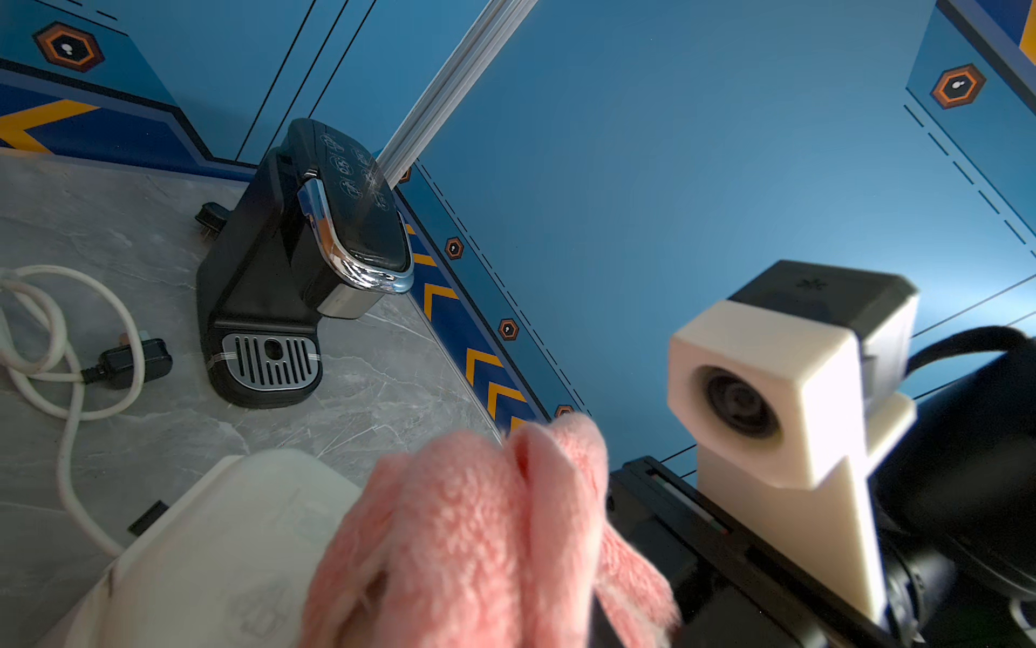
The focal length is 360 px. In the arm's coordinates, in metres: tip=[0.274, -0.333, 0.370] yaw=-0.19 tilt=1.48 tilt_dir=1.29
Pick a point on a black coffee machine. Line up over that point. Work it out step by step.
Black coffee machine: at (307, 257)
Spot straight below the gripper: below the picture
Error right in the picture ≈ -0.092 m
Error up in the picture ≈ 0.254 m
Picture right, in the arm's axes = (cos(yaw), sin(yaw)) = (cos(-0.19), sin(-0.19)) = (0.982, -0.189)
Picture up, in the arm's axes = (-sin(yaw), cos(yaw)) = (0.189, 0.982)
Move = error right × picture right + error up × picture up = -0.092 × (0.982, -0.189) + 0.254 × (0.189, 0.982) = (-0.042, 0.267) m
Target = tip + move = (0.274, -0.333) + (-0.042, 0.267) = (0.232, -0.066) m
Length of the move = √((-0.042)² + 0.267²) = 0.270 m
Lined up before the move (within 0.02 m)? 0.270 ≥ 0.02, so no
